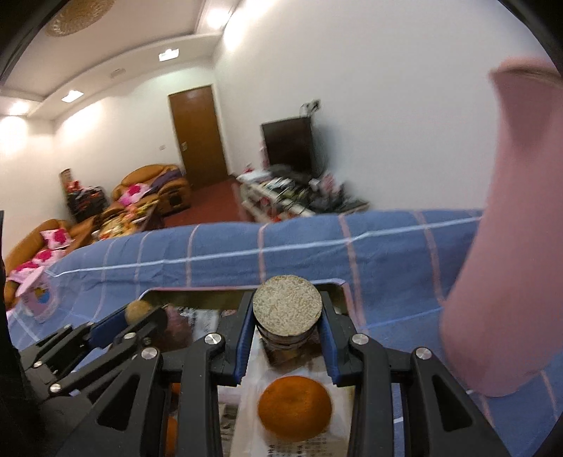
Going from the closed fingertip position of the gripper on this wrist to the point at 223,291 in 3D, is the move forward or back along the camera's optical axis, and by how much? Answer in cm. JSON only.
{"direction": "forward", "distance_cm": 5.6}

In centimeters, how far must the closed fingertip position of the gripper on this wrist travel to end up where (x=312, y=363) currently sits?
6.9

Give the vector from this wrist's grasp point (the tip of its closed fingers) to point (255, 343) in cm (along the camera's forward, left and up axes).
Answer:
(4.8, 2.6, -5.4)

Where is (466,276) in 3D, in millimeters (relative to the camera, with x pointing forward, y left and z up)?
(123, -143, -27)

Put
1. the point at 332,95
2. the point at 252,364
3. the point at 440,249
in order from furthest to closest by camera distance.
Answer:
the point at 332,95, the point at 440,249, the point at 252,364

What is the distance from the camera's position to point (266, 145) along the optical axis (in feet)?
6.09

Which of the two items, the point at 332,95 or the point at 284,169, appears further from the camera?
the point at 284,169

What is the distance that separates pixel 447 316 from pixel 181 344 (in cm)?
23.3

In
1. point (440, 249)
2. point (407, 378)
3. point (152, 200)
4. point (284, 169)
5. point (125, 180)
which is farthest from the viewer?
point (125, 180)

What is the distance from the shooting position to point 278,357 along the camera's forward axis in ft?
0.53

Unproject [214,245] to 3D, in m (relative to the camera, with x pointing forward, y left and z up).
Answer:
(0.235, 0.078, -0.004)

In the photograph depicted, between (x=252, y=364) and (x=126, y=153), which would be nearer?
(x=252, y=364)

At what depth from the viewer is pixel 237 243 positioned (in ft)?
0.75

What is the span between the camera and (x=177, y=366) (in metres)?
0.06

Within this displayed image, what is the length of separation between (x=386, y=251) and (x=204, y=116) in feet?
14.40

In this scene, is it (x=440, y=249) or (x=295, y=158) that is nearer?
(x=440, y=249)

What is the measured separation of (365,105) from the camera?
94.0cm

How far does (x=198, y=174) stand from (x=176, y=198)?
1.19 meters

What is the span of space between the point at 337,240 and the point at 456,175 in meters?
0.84

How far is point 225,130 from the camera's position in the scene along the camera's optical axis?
3.60m

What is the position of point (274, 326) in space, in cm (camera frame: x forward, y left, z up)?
(9.2, 0.4, -3.8)

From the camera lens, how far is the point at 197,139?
11.766 ft

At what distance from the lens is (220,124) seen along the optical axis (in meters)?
3.67

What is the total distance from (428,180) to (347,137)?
1.931 ft

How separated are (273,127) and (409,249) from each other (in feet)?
5.72

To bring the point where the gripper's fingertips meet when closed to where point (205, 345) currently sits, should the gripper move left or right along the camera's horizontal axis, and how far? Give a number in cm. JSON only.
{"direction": "left", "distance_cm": 3.1}

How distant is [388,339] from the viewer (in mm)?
158
